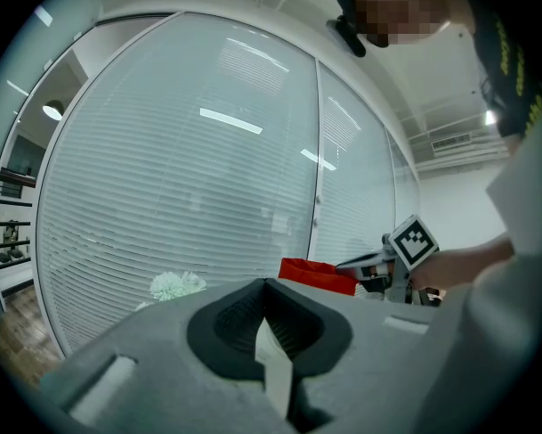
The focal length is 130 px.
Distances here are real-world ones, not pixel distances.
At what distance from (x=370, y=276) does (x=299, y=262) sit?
0.19m

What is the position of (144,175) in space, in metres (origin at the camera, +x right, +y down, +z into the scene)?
(-0.351, -0.117, 0.278)

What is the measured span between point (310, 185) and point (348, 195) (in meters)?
0.27

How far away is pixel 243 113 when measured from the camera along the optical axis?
1.345 ft

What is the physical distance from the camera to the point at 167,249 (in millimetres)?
307

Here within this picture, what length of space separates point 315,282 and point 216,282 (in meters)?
0.29

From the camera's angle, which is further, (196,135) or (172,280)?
(196,135)

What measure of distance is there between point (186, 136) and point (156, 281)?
394 millimetres

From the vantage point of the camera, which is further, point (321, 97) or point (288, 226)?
point (321, 97)

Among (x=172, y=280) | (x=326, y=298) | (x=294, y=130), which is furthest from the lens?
(x=294, y=130)

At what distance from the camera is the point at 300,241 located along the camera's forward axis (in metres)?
0.50

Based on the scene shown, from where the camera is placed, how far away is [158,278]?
0.572ft

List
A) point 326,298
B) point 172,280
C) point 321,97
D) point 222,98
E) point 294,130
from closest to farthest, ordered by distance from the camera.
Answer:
point 326,298, point 172,280, point 222,98, point 294,130, point 321,97

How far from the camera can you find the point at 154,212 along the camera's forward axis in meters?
0.29

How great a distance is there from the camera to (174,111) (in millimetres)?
305

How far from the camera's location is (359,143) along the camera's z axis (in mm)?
744

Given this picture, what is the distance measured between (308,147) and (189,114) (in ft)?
1.56

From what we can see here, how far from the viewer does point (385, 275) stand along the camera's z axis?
0.19 metres

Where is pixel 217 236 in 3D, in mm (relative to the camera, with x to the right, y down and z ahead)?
(-155, 57, 372)

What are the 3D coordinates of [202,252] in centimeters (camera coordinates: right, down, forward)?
(-19.5, 10.2, 35.0)

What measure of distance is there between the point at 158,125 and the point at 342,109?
1.02 meters

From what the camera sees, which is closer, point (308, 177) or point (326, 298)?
point (326, 298)

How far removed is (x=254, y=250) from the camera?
0.42m
